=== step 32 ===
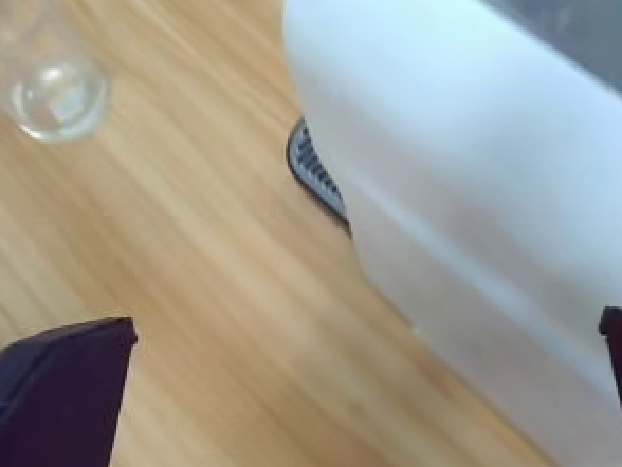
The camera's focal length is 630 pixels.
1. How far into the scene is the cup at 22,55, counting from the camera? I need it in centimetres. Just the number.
49.8
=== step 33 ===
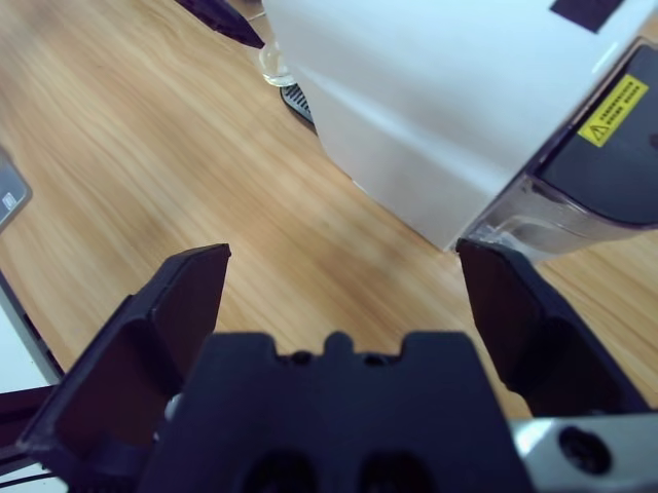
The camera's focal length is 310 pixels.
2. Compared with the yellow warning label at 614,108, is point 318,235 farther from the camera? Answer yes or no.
Yes
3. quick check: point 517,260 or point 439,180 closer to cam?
point 517,260
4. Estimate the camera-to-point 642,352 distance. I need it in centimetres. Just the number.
27.0
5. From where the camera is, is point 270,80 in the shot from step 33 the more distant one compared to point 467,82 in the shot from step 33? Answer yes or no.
Yes
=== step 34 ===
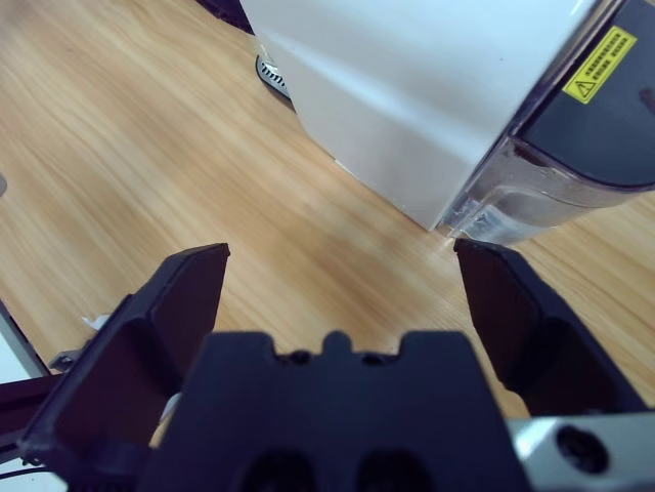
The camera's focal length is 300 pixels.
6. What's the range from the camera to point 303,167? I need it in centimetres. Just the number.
32.9
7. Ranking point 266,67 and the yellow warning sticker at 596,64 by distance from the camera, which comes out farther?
point 266,67
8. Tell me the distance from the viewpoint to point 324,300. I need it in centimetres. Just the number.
30.3
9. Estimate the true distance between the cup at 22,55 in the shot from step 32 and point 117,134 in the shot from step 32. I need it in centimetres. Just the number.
10.3
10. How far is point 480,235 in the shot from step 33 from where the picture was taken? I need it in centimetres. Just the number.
24.3
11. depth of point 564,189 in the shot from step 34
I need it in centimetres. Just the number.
14.0
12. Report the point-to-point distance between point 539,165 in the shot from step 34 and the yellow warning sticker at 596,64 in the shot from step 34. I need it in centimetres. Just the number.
5.4
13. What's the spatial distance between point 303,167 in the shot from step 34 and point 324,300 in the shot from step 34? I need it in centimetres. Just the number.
14.5
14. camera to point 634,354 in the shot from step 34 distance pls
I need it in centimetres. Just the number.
26.0
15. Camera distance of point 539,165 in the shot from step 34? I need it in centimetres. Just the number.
13.7
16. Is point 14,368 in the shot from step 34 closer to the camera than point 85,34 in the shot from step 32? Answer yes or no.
Yes
